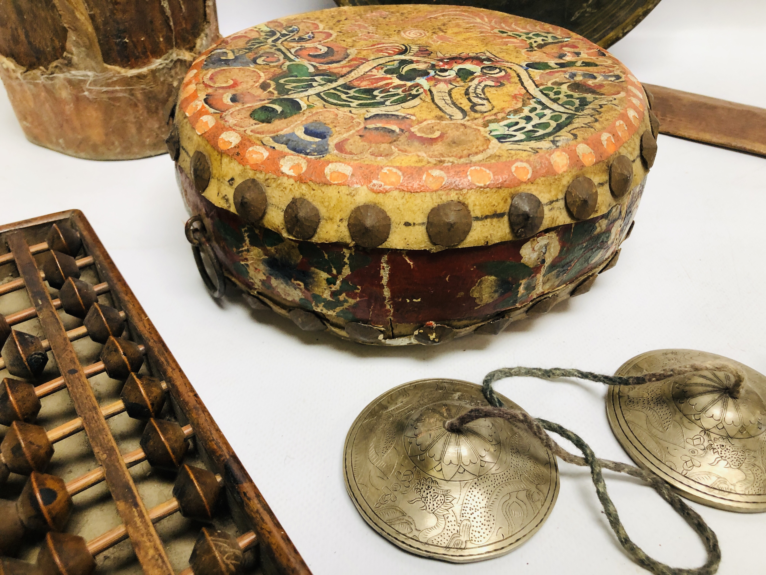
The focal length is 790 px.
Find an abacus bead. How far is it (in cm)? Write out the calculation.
Position in the image: (44, 503)
Endpoints: (43, 473), (45, 531)
Apparent size = √((45 - 43)² + (531 - 473)²) = 58 px
Real size ≈ 1.8 cm
Distance = focal length × real size / apparent size = 790 × 1.8 / 58 = 24.5 cm
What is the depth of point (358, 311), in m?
0.30
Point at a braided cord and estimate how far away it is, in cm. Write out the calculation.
Position in the image: (604, 378)
Endpoints: (484, 380), (741, 373)
Apparent size = √((741 - 484)² + (380 - 373)²) = 257 px
Real size ≈ 10.1 cm
Distance = focal length × real size / apparent size = 790 × 10.1 / 257 = 31.0 cm
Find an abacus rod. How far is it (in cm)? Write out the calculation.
Position in the image: (123, 532)
Endpoints: (89, 550), (222, 478)
Apparent size = √((222 - 89)² + (550 - 478)²) = 151 px
Real size ≈ 4.8 cm
Distance = focal length × real size / apparent size = 790 × 4.8 / 151 = 25.1 cm
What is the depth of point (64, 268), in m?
0.33
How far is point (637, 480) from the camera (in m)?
0.29
